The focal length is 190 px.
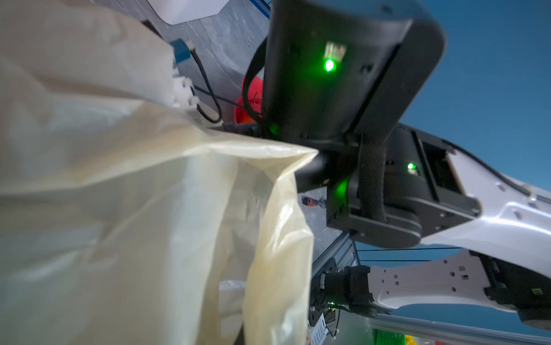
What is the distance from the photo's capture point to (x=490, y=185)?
0.13 metres

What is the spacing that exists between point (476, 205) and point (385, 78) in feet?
0.37

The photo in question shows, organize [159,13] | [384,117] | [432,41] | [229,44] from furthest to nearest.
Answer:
[229,44]
[159,13]
[384,117]
[432,41]

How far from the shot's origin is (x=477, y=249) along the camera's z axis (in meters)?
0.14

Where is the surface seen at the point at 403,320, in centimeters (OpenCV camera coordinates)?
(48.1, 50.2, 68.7)

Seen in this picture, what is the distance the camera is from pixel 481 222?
0.12 m

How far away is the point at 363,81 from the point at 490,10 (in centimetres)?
82.8

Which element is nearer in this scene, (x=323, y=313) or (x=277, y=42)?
(x=277, y=42)

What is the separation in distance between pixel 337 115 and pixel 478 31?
80.6 centimetres

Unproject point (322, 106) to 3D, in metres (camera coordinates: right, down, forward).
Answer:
(0.022, -0.024, 0.080)

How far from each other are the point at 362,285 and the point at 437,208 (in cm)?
36.3

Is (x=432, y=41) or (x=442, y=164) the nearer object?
(x=432, y=41)

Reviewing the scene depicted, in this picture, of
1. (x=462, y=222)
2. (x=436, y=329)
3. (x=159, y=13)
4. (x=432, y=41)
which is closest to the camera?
(x=432, y=41)

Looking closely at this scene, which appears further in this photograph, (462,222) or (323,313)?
(323,313)

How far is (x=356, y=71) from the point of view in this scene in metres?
0.07

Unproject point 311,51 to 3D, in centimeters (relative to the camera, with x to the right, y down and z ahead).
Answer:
(1.5, -3.8, 6.6)

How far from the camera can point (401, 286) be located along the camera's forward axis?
0.34 m

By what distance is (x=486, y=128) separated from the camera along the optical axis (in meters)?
0.54

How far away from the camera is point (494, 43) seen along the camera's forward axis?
53.0 cm

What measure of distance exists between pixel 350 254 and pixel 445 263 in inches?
17.77

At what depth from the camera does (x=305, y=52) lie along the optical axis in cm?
6.7

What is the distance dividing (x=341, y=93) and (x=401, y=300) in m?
0.41

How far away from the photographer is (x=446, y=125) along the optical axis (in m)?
0.59
